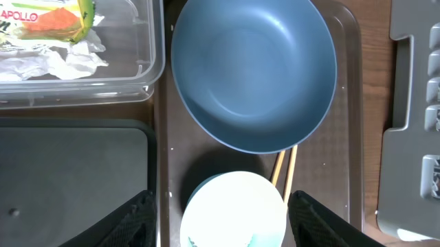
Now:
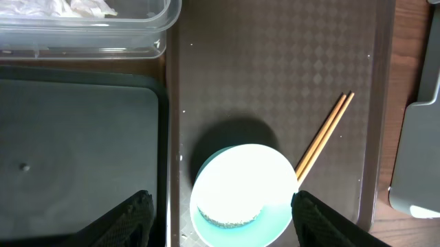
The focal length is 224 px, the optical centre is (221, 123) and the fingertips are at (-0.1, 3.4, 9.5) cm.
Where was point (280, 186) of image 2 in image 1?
[268, 214]
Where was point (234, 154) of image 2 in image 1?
[223, 181]
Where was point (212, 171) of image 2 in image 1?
[201, 199]
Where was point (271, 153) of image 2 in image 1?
[258, 180]
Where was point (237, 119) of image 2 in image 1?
[223, 151]
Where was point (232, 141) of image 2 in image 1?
[218, 173]
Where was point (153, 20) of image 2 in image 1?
[140, 77]
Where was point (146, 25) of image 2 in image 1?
[134, 81]
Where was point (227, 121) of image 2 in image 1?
[214, 155]
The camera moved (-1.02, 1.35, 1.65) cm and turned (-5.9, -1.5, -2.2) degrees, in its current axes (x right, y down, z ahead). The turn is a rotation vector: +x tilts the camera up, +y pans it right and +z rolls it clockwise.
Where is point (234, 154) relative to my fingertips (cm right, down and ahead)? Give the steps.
In image 1: (223, 181)
Lens distortion: small
Corrected for the turn = (223, 181) rotated by (5.9, 1.5, 2.2) degrees = (227, 157)
Disparity in x = 227 - 234 = -7 px, too small to triangulate
Depth by eye ~ 25.5 cm
Right of the camera = (x - centre x) * depth / focal length = (234 - 221) * 25.5 / 224 = 1.5 cm
Down from the camera = (y - centre y) * depth / focal length = (154 - 123) * 25.5 / 224 = 3.5 cm
Offset = (right, down, depth) - fingertips = (1.5, 3.5, 25.5) - (-0.1, 3.4, 9.5) = (1.6, 0.1, 16.0) cm
If I closed now, would that point be between the fingertips? no
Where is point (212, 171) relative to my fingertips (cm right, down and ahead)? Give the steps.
In image 1: (201, 199)
Lens distortion: small
Corrected for the turn = (201, 199) rotated by (5.9, 1.5, 2.2) degrees = (205, 173)
Disparity in x = 205 - 212 = -7 px, too small to triangulate
Depth by eye ~ 25.9 cm
Right of the camera = (x - centre x) * depth / focal length = (212 - 221) * 25.9 / 224 = -1.0 cm
Down from the camera = (y - centre y) * depth / focal length = (171 - 123) * 25.9 / 224 = 5.5 cm
Offset = (right, down, depth) - fingertips = (-1.0, 5.5, 25.9) - (-0.1, 3.4, 9.5) = (-0.9, 2.1, 16.4) cm
If I closed now, would that point be between the fingertips? no
